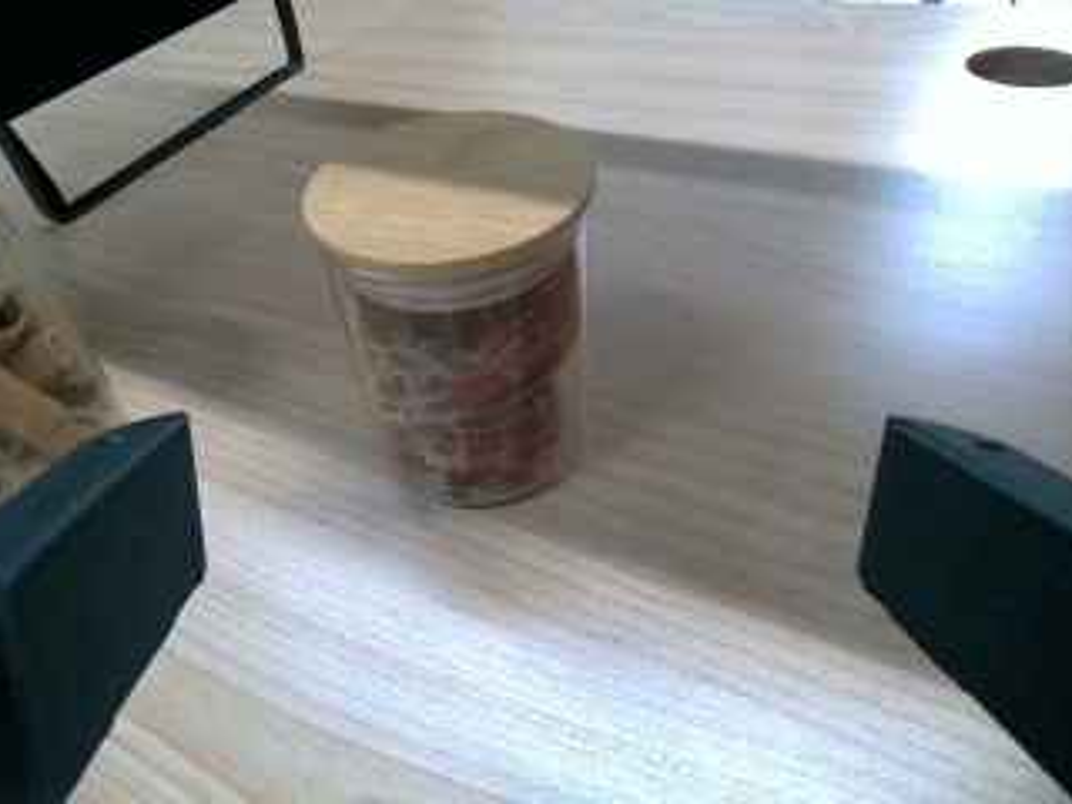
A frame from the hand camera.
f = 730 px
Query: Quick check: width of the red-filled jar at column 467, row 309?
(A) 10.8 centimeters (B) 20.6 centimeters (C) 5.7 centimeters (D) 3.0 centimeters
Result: (C)
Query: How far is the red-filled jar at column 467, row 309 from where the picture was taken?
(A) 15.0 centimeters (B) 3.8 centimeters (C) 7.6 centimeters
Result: (A)
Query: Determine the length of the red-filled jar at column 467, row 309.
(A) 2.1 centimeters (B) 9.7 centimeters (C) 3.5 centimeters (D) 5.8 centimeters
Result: (B)
